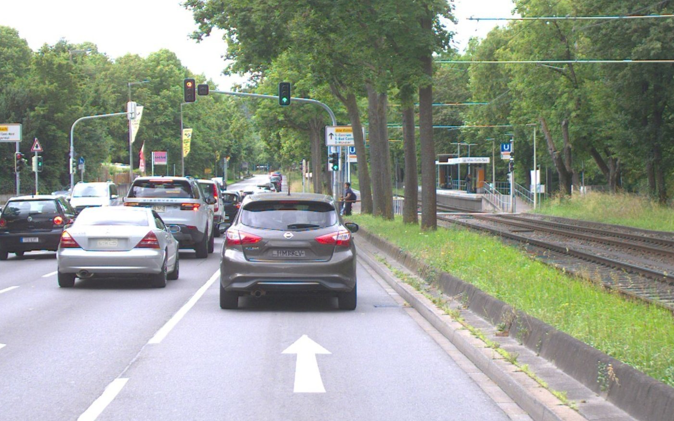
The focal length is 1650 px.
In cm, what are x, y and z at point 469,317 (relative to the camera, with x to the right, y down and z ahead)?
(145, 116, 1809)

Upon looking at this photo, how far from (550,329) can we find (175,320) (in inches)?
259

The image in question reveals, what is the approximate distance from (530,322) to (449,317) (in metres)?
4.38

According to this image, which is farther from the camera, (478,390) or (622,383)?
(478,390)

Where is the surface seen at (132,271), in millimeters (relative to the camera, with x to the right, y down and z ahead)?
(-3155, 943, 25438)

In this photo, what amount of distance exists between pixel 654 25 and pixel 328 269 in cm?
4519

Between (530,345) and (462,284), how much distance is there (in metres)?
7.14

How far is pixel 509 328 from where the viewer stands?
16.6 m

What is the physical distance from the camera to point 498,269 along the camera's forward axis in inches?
910

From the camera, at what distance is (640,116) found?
66051 mm

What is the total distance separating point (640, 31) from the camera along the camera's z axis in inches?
2506

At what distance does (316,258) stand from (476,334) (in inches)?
153

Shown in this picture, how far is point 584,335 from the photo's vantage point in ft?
45.7

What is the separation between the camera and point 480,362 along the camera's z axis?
1525 centimetres

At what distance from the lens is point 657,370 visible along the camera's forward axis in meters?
11.4

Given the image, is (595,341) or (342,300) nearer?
(595,341)

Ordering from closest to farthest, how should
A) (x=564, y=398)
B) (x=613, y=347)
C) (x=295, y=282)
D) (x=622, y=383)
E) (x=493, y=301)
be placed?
(x=622, y=383) → (x=564, y=398) → (x=613, y=347) → (x=493, y=301) → (x=295, y=282)

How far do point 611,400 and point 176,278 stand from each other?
15427mm

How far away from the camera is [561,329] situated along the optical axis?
48.9 feet

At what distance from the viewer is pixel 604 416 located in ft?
34.3

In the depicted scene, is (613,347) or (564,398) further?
(613,347)

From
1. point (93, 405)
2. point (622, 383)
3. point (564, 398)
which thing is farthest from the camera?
point (93, 405)

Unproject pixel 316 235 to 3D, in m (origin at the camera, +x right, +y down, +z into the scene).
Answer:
(-0.25, 0.31, 20.27)
